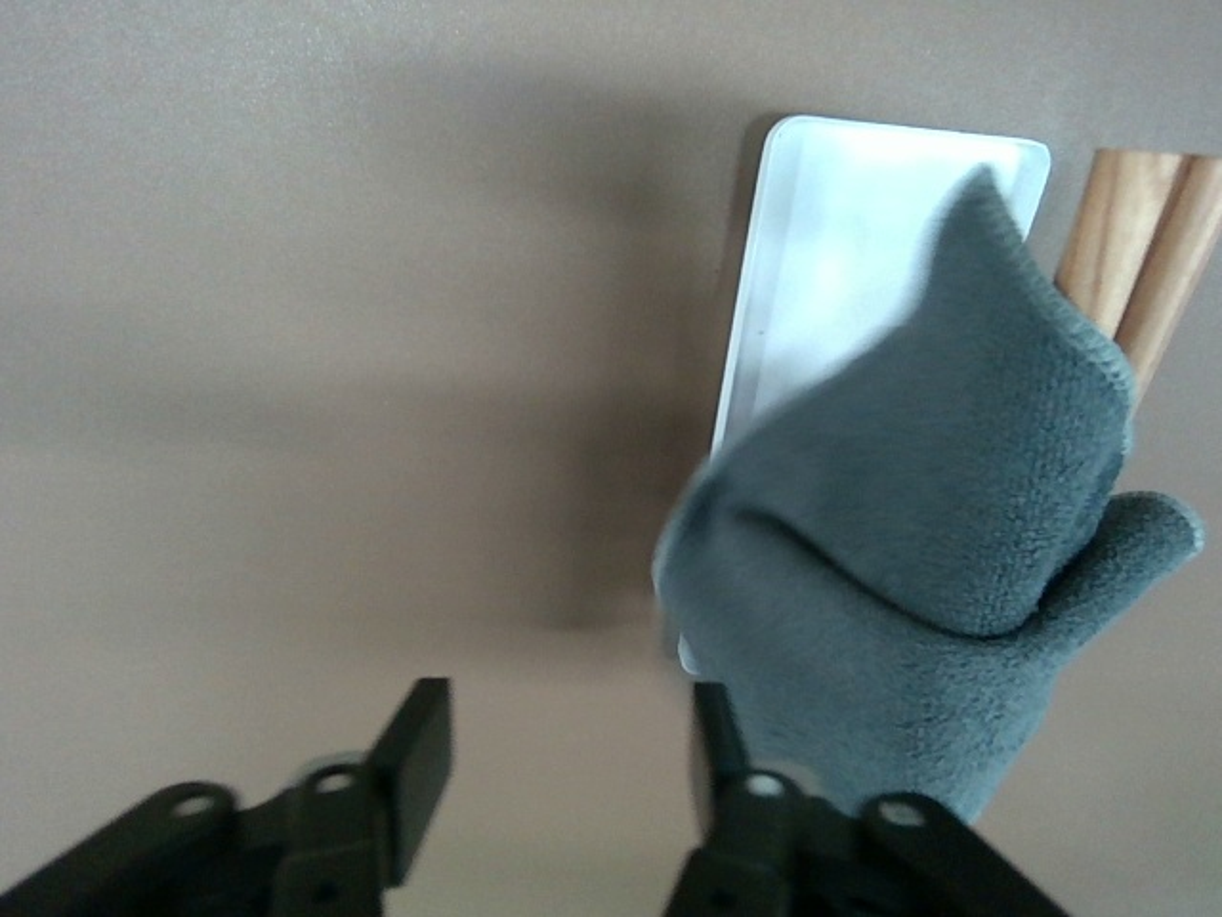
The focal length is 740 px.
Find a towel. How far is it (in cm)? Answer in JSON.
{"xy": [888, 564], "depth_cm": 20.9}
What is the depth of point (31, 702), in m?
0.31
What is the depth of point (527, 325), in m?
0.27
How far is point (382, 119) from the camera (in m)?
0.23
